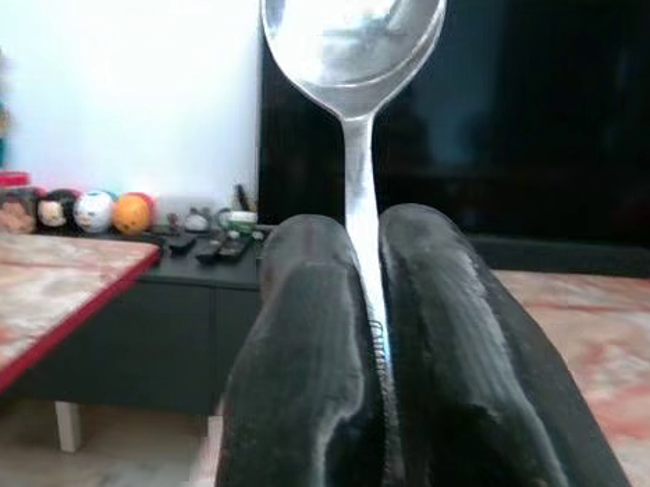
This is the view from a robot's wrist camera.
pixel (394, 213) vs pixel (96, 219), which is further away
Pixel (96, 219)
Is it the case that pixel (510, 306) is closer to the camera than pixel (316, 21)? True or false?
True
